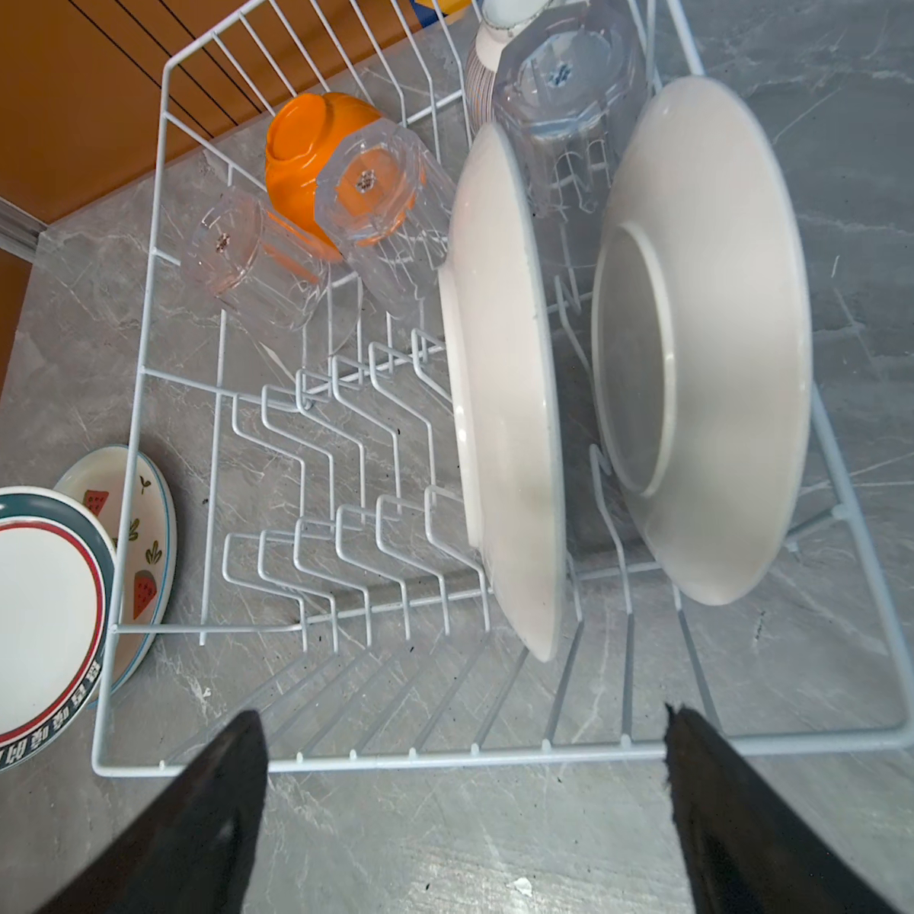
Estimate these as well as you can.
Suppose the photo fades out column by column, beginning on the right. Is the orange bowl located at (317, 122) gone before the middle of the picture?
no

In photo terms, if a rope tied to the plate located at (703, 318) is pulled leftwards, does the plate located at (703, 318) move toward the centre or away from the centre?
toward the centre

